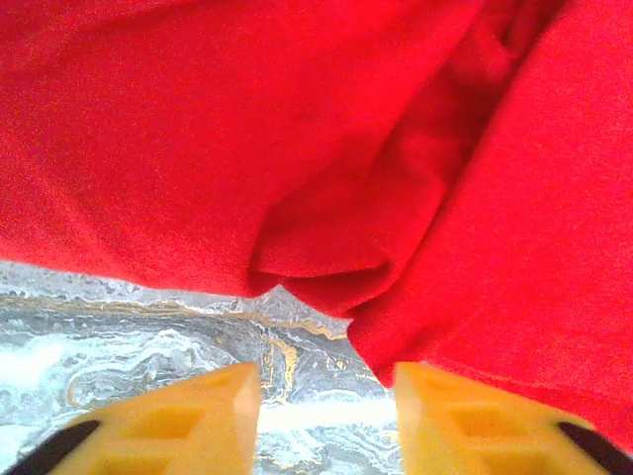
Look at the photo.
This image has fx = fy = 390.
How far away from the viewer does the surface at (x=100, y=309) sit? I'd estimate 12.8 cm.
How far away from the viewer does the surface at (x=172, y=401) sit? I'd estimate 7.1 cm.
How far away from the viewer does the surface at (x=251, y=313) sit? I'd estimate 13.3 cm.
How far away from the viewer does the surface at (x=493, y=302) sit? I'd estimate 12.2 cm.
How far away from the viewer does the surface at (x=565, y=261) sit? I'd estimate 12.9 cm.
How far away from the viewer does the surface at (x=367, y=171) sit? I'd estimate 11.6 cm.
